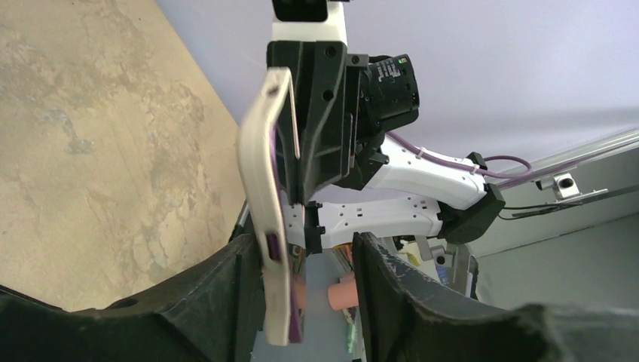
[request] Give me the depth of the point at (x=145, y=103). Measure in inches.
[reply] Its depth is about 18.6 inches.
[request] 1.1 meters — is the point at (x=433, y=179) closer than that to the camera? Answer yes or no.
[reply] Yes
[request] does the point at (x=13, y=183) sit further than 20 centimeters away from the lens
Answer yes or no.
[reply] Yes
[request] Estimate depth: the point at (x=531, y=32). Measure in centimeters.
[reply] Depth: 60.6 centimeters.
